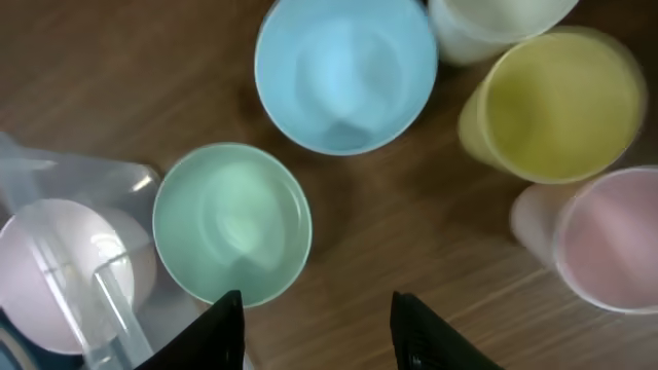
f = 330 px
When the yellow cup is moved to the mint bowl at (x=231, y=226), does it go right or left in the photo?
Left.
Would the fingertips overshoot the level of the yellow cup were the gripper moved 68mm forward along its axis?
No.
which way vertically in the image should the gripper go to move toward the yellow cup, down or up?
Up.
